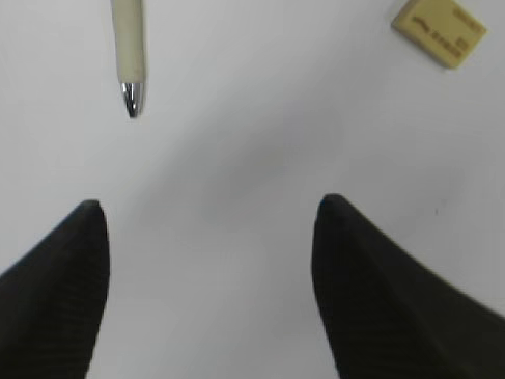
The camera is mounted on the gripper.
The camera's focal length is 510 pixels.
How far is it from the fingertips to the yellow eraser at (431, 20)?
About 5.6 inches.
